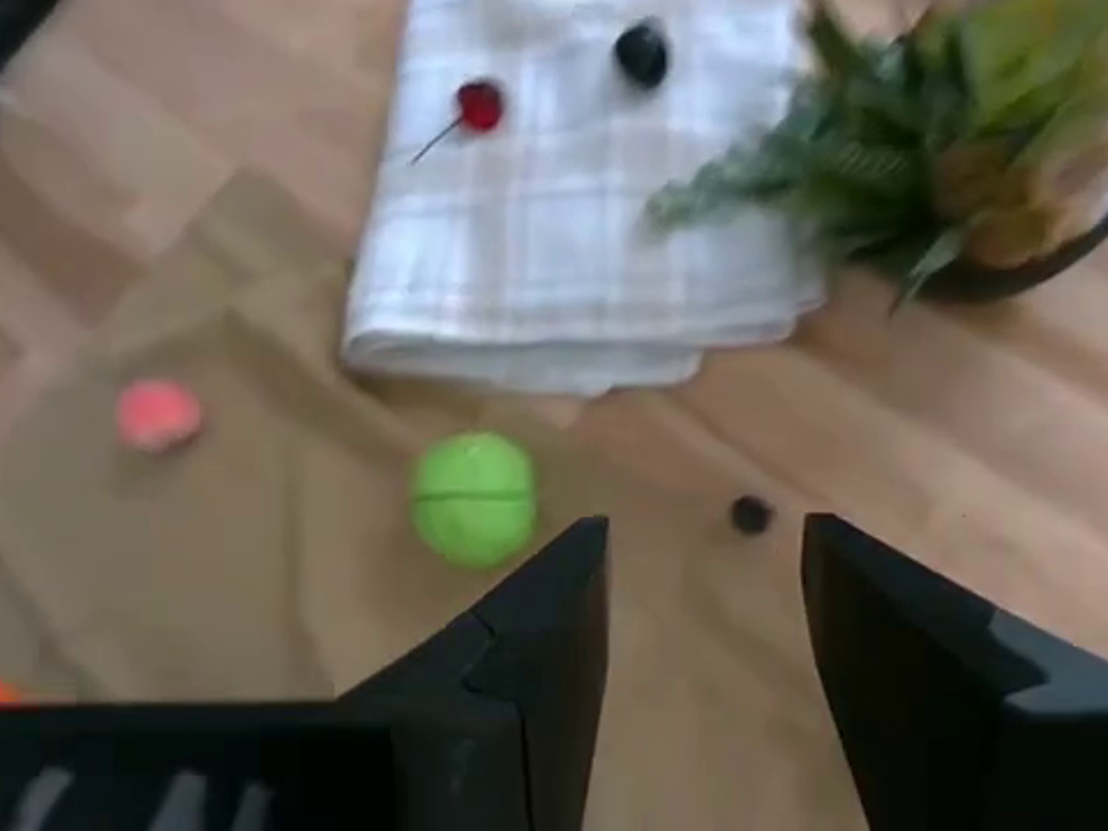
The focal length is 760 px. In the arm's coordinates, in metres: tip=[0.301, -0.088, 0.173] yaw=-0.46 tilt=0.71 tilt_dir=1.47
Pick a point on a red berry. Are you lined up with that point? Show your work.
Red berry: pixel (478, 95)
Going straight down, the gripper lands at: (813, 606)
Gap right in the image ~ -0.131 m
Gap up in the image ~ 0.225 m
Image right, in the arm's axes = (cos(yaw), sin(yaw)) = (cos(-0.46), sin(-0.46)) = (0.896, -0.444)
Image up, in the arm's axes = (-sin(yaw), cos(yaw)) = (0.444, 0.896)
Move = gap right * image right + gap up * image up = -0.131 * (0.896, -0.444) + 0.225 * (0.444, 0.896) = (-0.017, 0.260) m
Target = tip + move = (0.301, -0.088) + (-0.017, 0.260) = (0.284, 0.172) m
Length of the move = sqrt((-0.017)**2 + 0.260**2) = 0.261 m
Lined up (within 0.02 m)? 0.261 >= 0.02, so no
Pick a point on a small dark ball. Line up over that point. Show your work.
Small dark ball: pixel (751, 508)
Going straight down, the gripper lands at: (813, 606)
Gap right in the image ~ -0.020 m
Gap up in the image ~ 0.037 m
Image right, in the arm's axes = (cos(yaw), sin(yaw)) = (cos(-0.46), sin(-0.46)) = (0.896, -0.444)
Image up, in the arm's axes = (-sin(yaw), cos(yaw)) = (0.444, 0.896)
Move = gap right * image right + gap up * image up = -0.020 * (0.896, -0.444) + 0.037 * (0.444, 0.896) = (-0.001, 0.042) m
Target = tip + move = (0.301, -0.088) + (-0.001, 0.042) = (0.300, -0.046) m
Length of the move = sqrt((-0.001)**2 + 0.042**2) = 0.042 m
Lined up before the move (within 0.02 m)? 0.042 >= 0.02, so no
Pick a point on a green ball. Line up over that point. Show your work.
Green ball: pixel (474, 499)
Going straight down, the gripper lands at: (813, 606)
Gap right in the image ~ -0.120 m
Gap up in the image ~ 0.039 m
Image right, in the arm's axes = (cos(yaw), sin(yaw)) = (cos(-0.46), sin(-0.46)) = (0.896, -0.444)
Image up, in the arm's axes = (-sin(yaw), cos(yaw)) = (0.444, 0.896)
Move = gap right * image right + gap up * image up = -0.120 * (0.896, -0.444) + 0.039 * (0.444, 0.896) = (-0.090, 0.088) m
Target = tip + move = (0.301, -0.088) + (-0.090, 0.088) = (0.211, 0.000) m
Length of the move = sqrt((-0.090)**2 + 0.088**2) = 0.126 m
Lined up before the move (within 0.02 m)? 0.126 >= 0.02, so no
